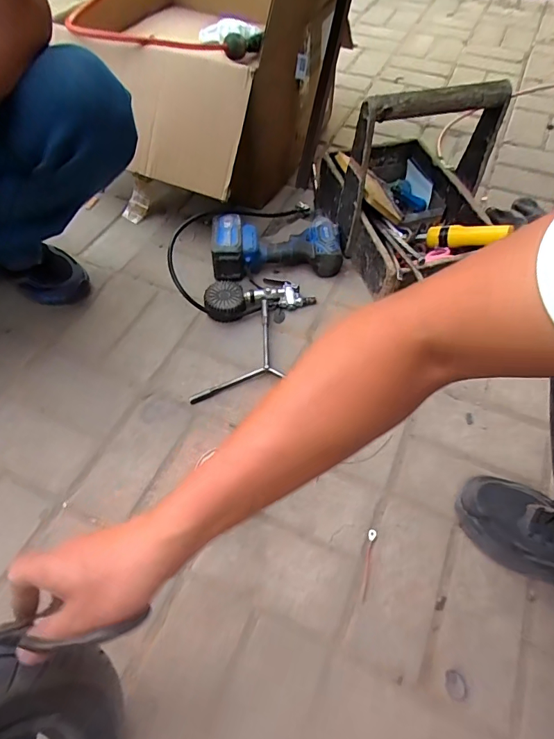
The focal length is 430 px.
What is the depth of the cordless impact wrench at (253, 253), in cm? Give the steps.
Edge pixels: (211, 248), (341, 248)
Real size parallel to the image plane ~ 25.2 cm
Apparent size = 341 - 211 = 130 px
Depth = focal length * real size / apparent size = 430 * 25.2 / 130 = 83.4 cm
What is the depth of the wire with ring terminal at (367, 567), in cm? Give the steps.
Edge pixels: (371, 528), (364, 601)
Real size parallel to the image plane ~ 9.5 cm
Apparent size = sqrt((371 - 364)**2 + (601 - 528)**2) = 73 px
Depth = focal length * real size / apparent size = 430 * 9.5 / 73 = 56.0 cm
